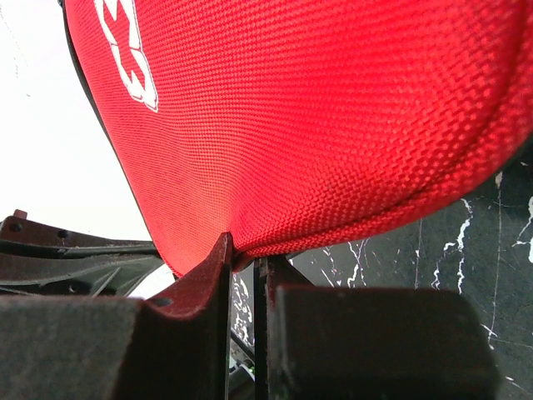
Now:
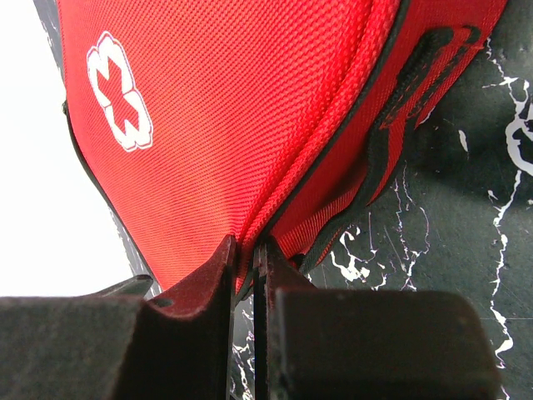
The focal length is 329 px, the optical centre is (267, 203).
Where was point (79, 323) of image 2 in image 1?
on the gripper
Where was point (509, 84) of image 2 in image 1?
out of view
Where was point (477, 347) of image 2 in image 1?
on the gripper
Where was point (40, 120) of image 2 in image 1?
[67, 53]
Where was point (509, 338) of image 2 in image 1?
out of view
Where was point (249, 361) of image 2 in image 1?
hidden
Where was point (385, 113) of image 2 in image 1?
moved
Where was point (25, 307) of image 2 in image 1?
on the gripper
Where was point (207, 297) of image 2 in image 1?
on the gripper
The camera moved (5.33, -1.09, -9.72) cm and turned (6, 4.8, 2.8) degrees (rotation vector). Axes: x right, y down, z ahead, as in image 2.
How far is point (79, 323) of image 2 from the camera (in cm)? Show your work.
In image 1: it moves with the camera, so can't triangulate
Estimated depth: about 3.2 cm
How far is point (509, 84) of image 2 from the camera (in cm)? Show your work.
In image 1: out of view, so can't triangulate
Estimated depth: about 13.0 cm
